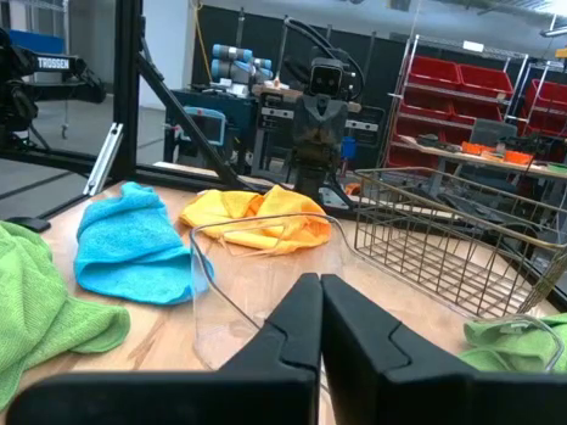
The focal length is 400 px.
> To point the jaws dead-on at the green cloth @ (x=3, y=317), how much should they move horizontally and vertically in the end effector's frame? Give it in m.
Left: 0.218 m, down: 0.113 m
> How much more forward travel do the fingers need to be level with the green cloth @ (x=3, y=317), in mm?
149 mm
